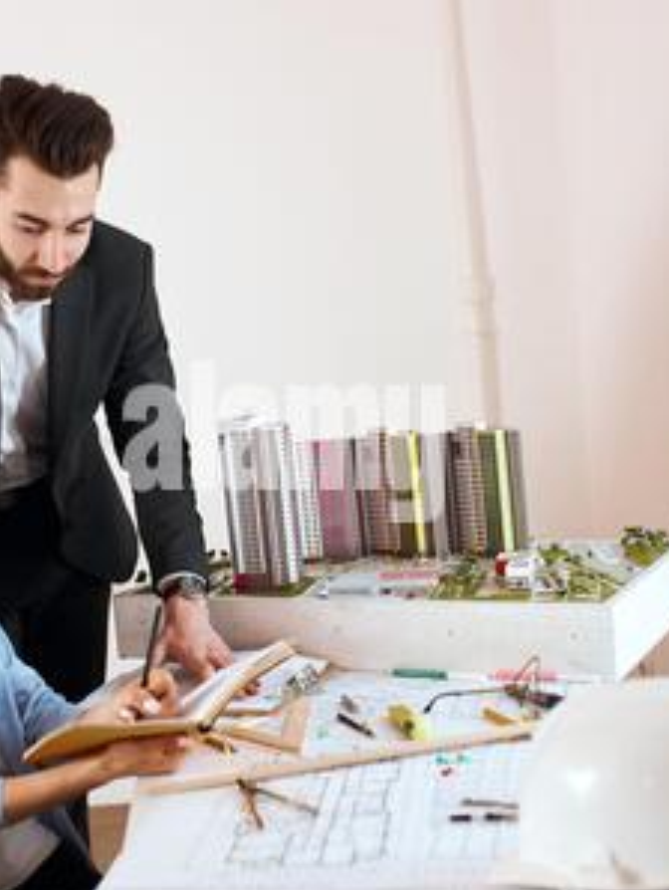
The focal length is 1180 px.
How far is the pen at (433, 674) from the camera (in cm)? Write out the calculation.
Opposite edges: (390, 672), (489, 676)
Physical size parallel to the image plane ≈ 9.9 cm
Size in pixels = sqrt((489 - 390)^2 + (676 - 672)^2) = 99 px
Distance = focal length * physical size / size in pixels = 1180 * 9.9 / 99 = 118.0 cm
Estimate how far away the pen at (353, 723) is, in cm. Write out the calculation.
Opposite edges: (335, 715), (375, 734)
Physical size parallel to the image plane ≈ 3.9 cm
Size in pixels = sqrt((375 - 335)^2 + (734 - 715)^2) = 44 px
Distance = focal length * physical size / size in pixels = 1180 * 3.9 / 44 = 104.6 cm
